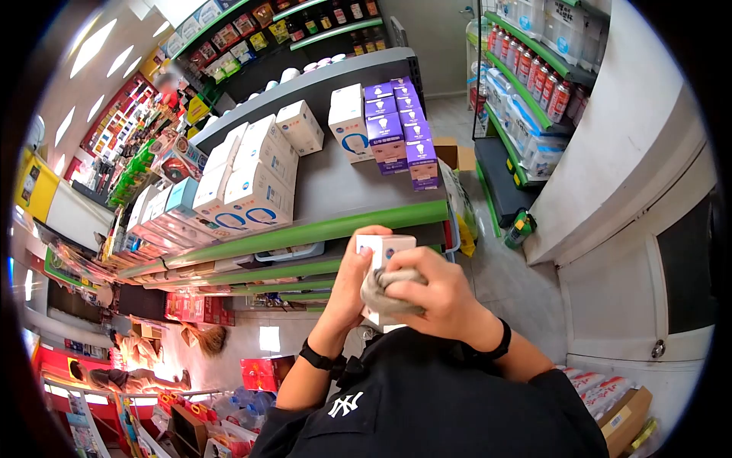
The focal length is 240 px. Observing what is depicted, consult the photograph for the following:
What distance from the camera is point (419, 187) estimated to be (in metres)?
0.398

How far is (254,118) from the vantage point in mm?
458

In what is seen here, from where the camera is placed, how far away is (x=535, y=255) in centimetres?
131.2

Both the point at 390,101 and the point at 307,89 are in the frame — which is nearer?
the point at 390,101

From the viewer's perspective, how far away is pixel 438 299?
0.246 meters

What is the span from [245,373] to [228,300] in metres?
0.779

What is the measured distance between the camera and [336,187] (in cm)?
46.8

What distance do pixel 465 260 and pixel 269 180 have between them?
1558 millimetres

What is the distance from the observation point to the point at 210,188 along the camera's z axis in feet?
1.151

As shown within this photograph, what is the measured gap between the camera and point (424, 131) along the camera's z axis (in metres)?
0.348

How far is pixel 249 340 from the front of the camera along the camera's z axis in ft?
6.597

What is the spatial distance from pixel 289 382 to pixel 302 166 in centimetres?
45.9

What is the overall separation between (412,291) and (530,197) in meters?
1.686

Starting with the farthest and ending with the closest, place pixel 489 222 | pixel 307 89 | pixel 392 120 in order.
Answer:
pixel 489 222 → pixel 307 89 → pixel 392 120

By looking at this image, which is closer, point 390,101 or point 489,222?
point 390,101

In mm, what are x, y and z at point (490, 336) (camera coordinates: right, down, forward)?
(175, 131, 285)

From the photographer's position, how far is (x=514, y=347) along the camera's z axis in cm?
29.2

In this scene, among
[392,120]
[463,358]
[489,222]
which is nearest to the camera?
[463,358]

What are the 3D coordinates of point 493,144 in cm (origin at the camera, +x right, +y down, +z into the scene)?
(115.1, -91.3, 178.2)

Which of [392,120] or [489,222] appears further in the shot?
[489,222]

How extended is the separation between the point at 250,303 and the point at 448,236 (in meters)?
1.652

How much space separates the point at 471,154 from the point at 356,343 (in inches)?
65.94

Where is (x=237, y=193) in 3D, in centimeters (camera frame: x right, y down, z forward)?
(-22.0, -8.7, 34.9)
